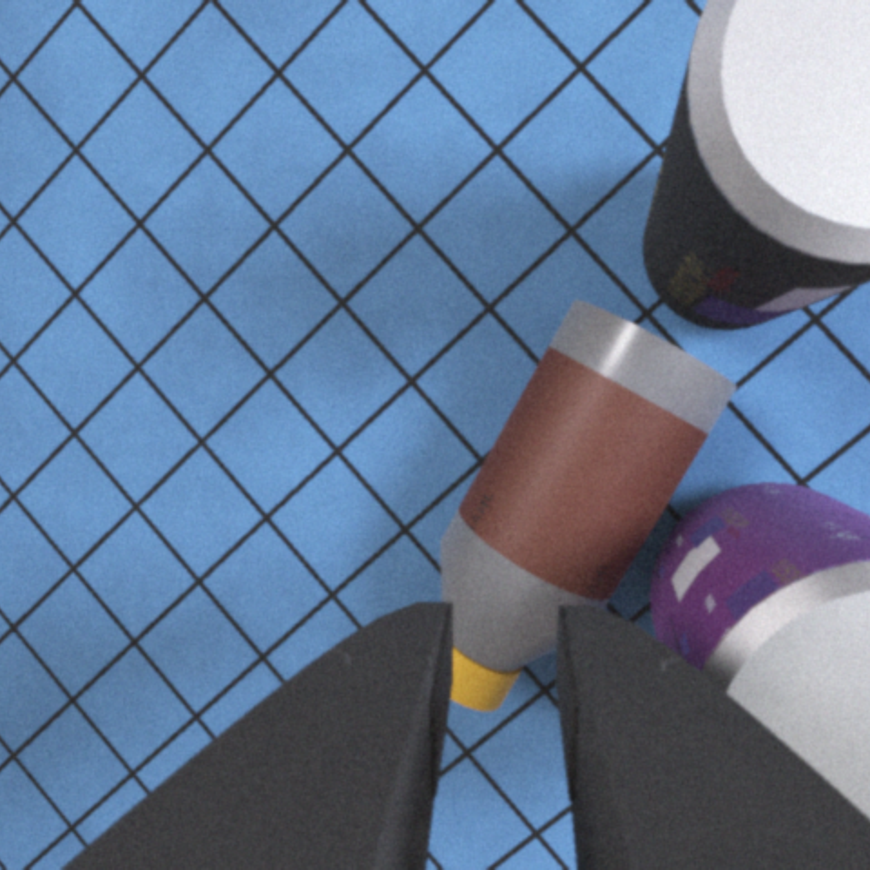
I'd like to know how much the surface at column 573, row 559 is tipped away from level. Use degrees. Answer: about 21 deg
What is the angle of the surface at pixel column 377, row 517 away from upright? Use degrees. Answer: about 90 deg
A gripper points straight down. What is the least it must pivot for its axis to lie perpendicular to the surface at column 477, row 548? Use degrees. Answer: about 34 deg
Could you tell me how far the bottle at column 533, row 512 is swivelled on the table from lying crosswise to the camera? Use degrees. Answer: about 61 deg
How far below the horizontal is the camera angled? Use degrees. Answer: about 76 deg
